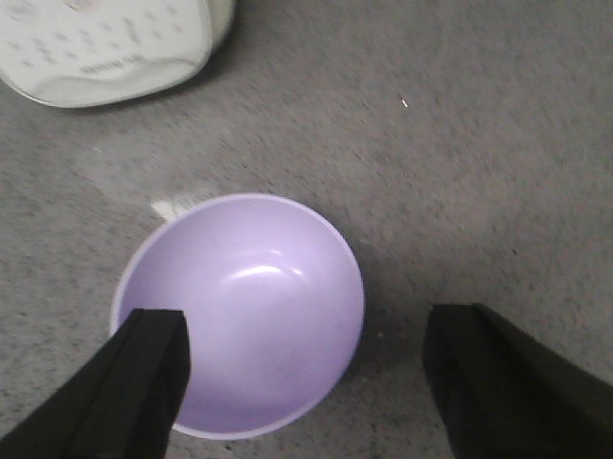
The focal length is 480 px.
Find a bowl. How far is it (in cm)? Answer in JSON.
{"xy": [262, 277], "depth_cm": 29.5}
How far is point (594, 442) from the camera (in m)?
0.067
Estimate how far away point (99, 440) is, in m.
0.073
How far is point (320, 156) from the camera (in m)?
0.351
